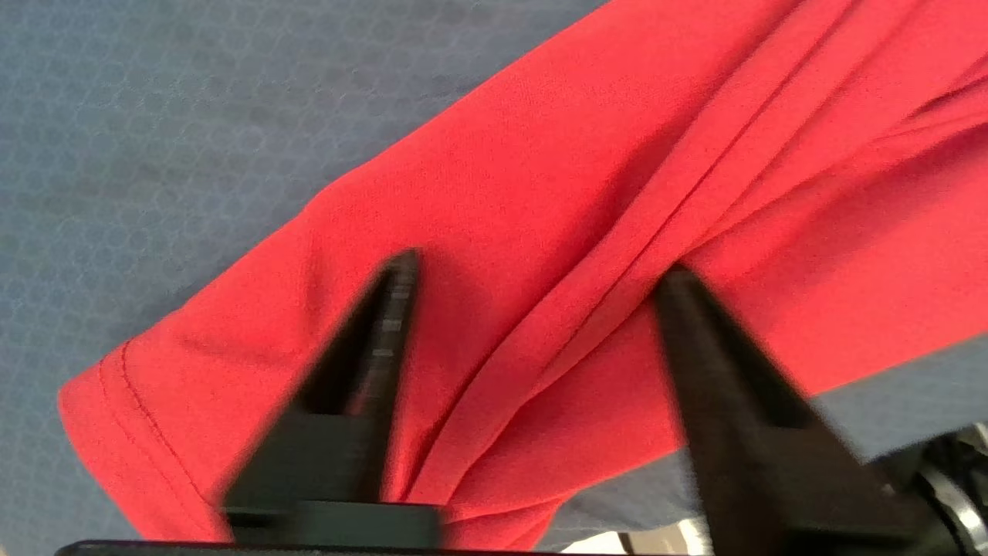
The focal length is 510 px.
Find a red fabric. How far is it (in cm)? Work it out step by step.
Pixel: (615, 176)
Endpoints: (469, 94), (644, 463)
Span in the image = √((644 − 469)² + (463 − 94)²) = 408 px
Physical span ≈ 10.4 cm
Depth = focal length × physical span ÷ span in the image = 510 × 10.4 ÷ 408 = 13.0 cm
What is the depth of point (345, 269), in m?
0.129
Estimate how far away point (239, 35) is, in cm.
12.8
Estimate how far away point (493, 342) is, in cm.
13.4
